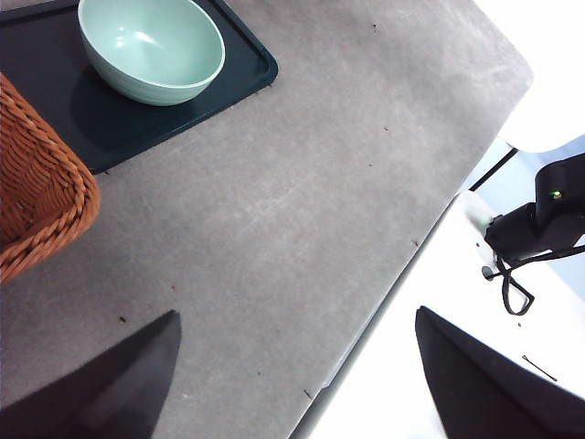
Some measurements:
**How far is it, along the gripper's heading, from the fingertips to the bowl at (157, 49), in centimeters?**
34.3 cm

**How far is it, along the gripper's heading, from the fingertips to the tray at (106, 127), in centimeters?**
26.0 cm

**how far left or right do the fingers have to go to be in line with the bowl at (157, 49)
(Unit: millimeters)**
left by 142 mm

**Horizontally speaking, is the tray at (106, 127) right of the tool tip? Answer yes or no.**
no

